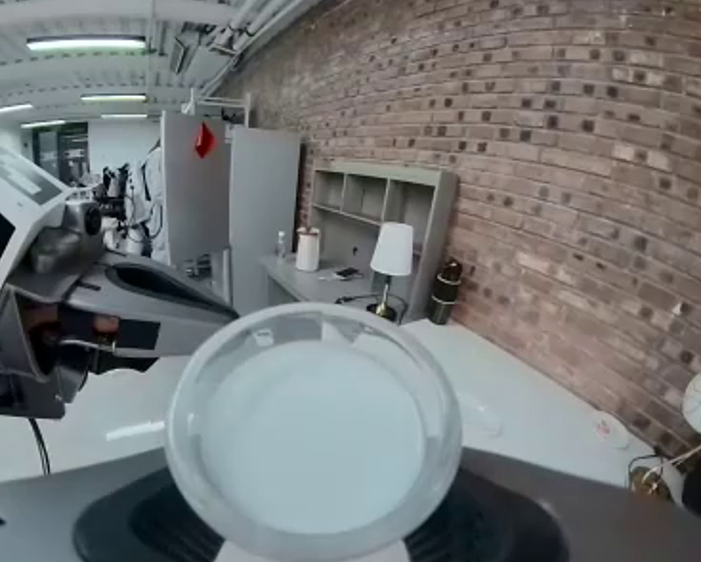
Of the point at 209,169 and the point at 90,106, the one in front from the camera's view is the point at 209,169.
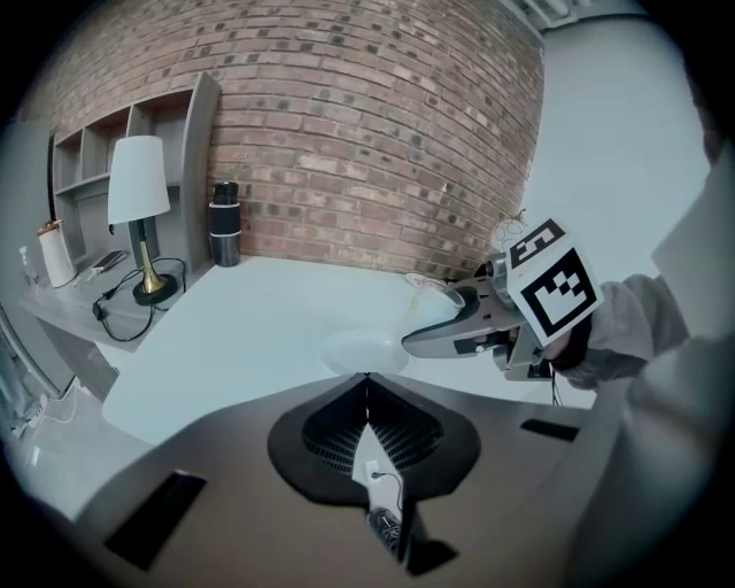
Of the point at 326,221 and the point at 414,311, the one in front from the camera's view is the point at 414,311.
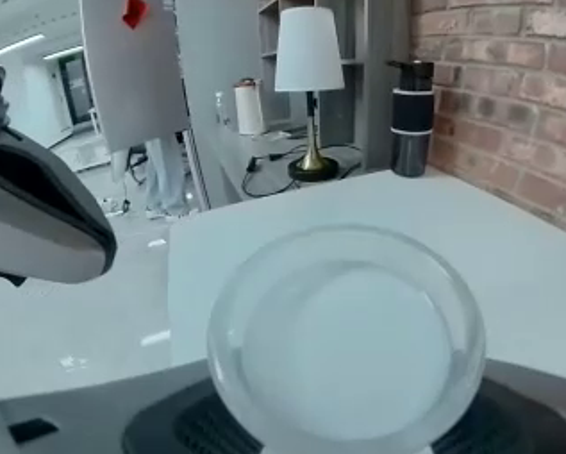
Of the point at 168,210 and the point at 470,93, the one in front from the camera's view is the point at 470,93.
